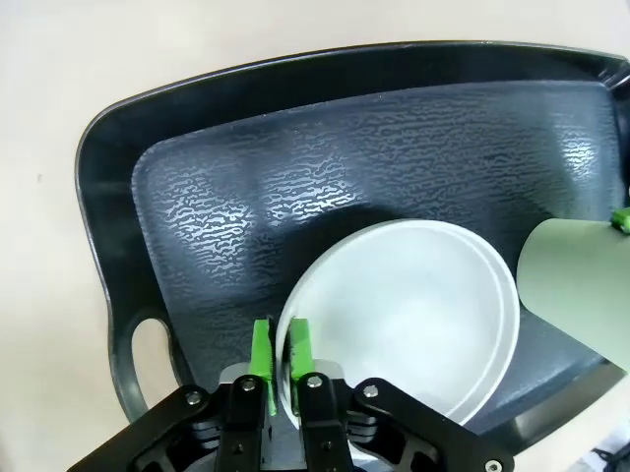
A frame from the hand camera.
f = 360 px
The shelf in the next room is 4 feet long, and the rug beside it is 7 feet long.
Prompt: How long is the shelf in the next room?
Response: The shelf in the next room is 4 feet long.

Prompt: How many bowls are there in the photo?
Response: There is one bowl.

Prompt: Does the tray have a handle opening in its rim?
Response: Yes, it does.

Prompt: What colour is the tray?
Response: The tray is black.

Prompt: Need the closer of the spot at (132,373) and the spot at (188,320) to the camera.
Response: The spot at (132,373)

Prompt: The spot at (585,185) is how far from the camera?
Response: 8.1 inches

